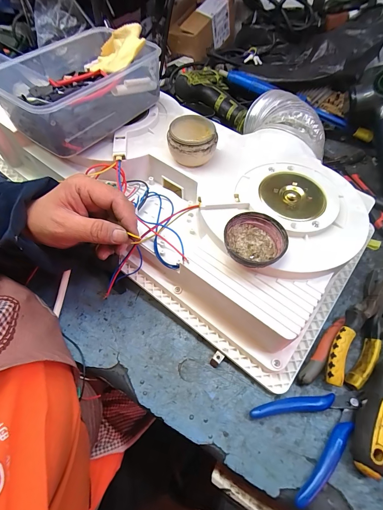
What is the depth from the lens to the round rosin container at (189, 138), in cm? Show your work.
Opposite edges: (192, 114), (192, 168)
Physical size across the line of sight ≈ 7.0 cm
Apparent size = 168 − 114 = 54 px
Focal length ≈ 260 px
Depth = focal length × physical size / apparent size = 260 × 7.0 / 54 = 33.7 cm
